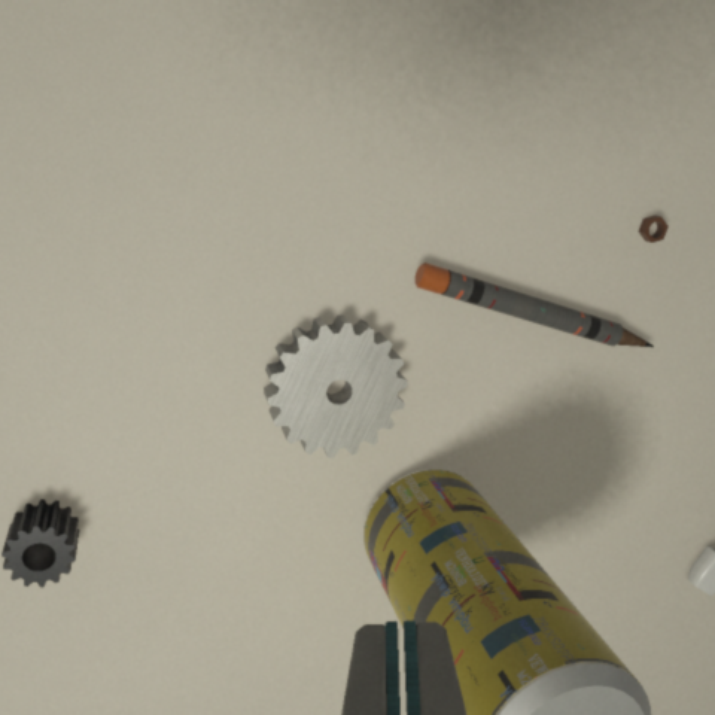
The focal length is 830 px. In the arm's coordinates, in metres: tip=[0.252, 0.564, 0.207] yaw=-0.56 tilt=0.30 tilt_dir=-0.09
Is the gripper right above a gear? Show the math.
Gear: pixel (326, 365)
Going straight down, the gripper lands at: (245, 313)
Error right in the image ~ 0.026 m
Error up in the image ~ -0.019 m
Image right, in the arm's axes = (cos(yaw), sin(yaw)) = (cos(-0.56), sin(-0.56)) = (0.847, -0.531)
Image up, in the arm's axes = (-sin(yaw), cos(yaw)) = (0.531, 0.847)
Move = error right * image right + error up * image up = 0.026 * (0.847, -0.531) + (-0.019) * (0.531, 0.847) = (0.012, -0.030) m
Goal = tip + move = (0.252, 0.564) + (0.012, -0.030) = (0.264, 0.534) m
Length of the move = sqrt(0.012**2 + (-0.030)**2) = 0.032 m
Lined up (within 0.02 m)? 0.032 >= 0.02, so no
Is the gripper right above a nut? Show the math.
Nut: pixel (657, 233)
Going straight down, the gripper lands at: (245, 313)
Error right in the image ~ 0.168 m
Error up in the image ~ 0.017 m
Image right, in the arm's axes = (cos(yaw), sin(yaw)) = (cos(-0.56), sin(-0.56)) = (0.847, -0.531)
Image up, in the arm's axes = (-sin(yaw), cos(yaw)) = (0.531, 0.847)
Move = error right * image right + error up * image up = 0.168 * (0.847, -0.531) + 0.017 * (0.531, 0.847) = (0.151, -0.075) m
Goal = tip + move = (0.252, 0.564) + (0.151, -0.075) = (0.403, 0.489) m
Length of the move = sqrt(0.151**2 + (-0.075)**2) = 0.169 m
Lined up (within 0.02 m)? 0.169 >= 0.02, so no
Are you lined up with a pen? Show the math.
Pen: pixel (523, 306)
Going straight down, the gripper lands at: (245, 313)
Error right in the image ~ 0.105 m
Error up in the image ~ -0.006 m
Image right, in the arm's axes = (cos(yaw), sin(yaw)) = (cos(-0.56), sin(-0.56)) = (0.847, -0.531)
Image up, in the arm's axes = (-sin(yaw), cos(yaw)) = (0.531, 0.847)
Move = error right * image right + error up * image up = 0.105 * (0.847, -0.531) + (-0.006) * (0.531, 0.847) = (0.086, -0.061) m
Goal = tip + move = (0.252, 0.564) + (0.086, -0.061) = (0.338, 0.503) m
Length of the move = sqrt(0.086**2 + (-0.061)**2) = 0.105 m
Lined up (within 0.02 m)? 0.105 >= 0.02, so no
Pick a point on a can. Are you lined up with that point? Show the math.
Can: pixel (492, 604)
Going straight down, the gripper lands at: (245, 313)
Error right in the image ~ 0.056 m
Error up in the image ~ -0.073 m
Image right, in the arm's axes = (cos(yaw), sin(yaw)) = (cos(-0.56), sin(-0.56)) = (0.847, -0.531)
Image up, in the arm's axes = (-sin(yaw), cos(yaw)) = (0.531, 0.847)
Move = error right * image right + error up * image up = 0.056 * (0.847, -0.531) + (-0.073) * (0.531, 0.847) = (0.009, -0.092) m
Goal = tip + move = (0.252, 0.564) + (0.009, -0.092) = (0.261, 0.472) m
Length of the move = sqrt(0.009**2 + (-0.092)**2) = 0.092 m
Lined up (within 0.02 m)? 0.092 >= 0.02, so no
